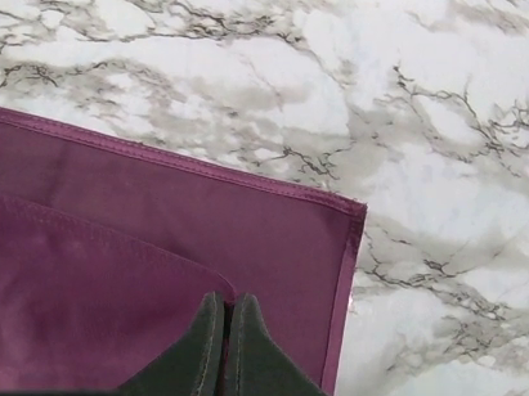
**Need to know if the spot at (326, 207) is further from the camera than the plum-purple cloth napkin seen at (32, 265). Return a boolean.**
true

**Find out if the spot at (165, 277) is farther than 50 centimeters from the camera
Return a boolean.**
false

